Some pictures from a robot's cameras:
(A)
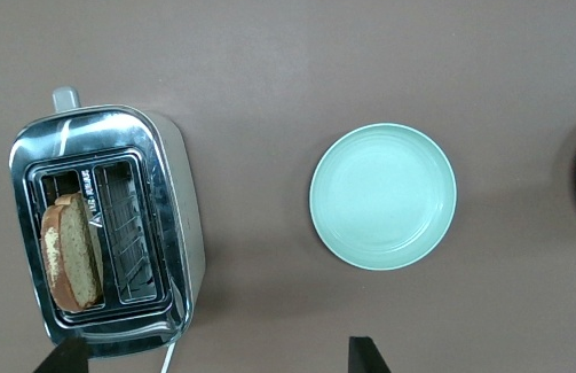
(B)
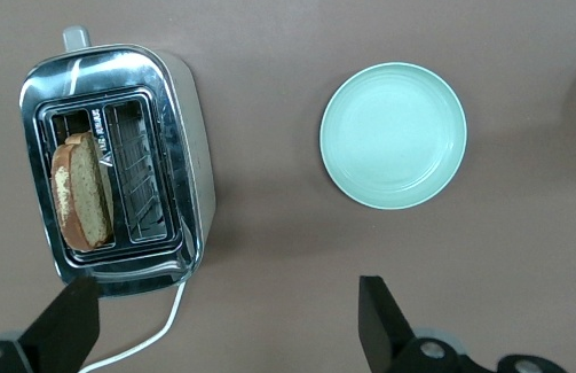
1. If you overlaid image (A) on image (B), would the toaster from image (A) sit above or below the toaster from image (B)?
Below.
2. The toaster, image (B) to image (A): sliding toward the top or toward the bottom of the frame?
Toward the bottom.
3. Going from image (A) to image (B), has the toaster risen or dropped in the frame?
Risen.
